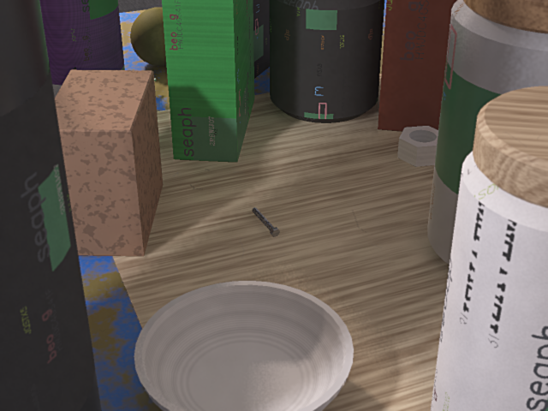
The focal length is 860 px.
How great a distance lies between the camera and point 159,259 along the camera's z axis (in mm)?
433

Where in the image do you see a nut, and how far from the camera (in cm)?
(418, 145), 50.5 cm

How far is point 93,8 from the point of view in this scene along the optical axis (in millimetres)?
559

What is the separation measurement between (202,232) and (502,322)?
0.215m

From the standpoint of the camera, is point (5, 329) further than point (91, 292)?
No

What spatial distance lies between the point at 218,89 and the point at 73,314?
0.241 meters

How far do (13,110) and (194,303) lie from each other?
0.167 metres

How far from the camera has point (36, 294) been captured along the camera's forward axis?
253 millimetres

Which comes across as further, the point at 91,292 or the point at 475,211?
the point at 91,292

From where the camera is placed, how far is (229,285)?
14.88 inches

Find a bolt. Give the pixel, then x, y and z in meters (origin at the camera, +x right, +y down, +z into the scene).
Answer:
[266, 223], at (-0.004, 0.009, 0.454)

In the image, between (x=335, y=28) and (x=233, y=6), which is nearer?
(x=233, y=6)

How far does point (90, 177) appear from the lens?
0.410 m

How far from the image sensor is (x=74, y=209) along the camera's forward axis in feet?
1.377

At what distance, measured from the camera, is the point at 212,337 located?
1.225 feet

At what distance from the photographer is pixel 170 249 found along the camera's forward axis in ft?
1.443

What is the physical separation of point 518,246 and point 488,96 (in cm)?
12.5

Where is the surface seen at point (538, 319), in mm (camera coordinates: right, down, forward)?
(80, 35, 261)

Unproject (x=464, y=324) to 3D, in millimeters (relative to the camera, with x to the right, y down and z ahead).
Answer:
(63, 39, 284)
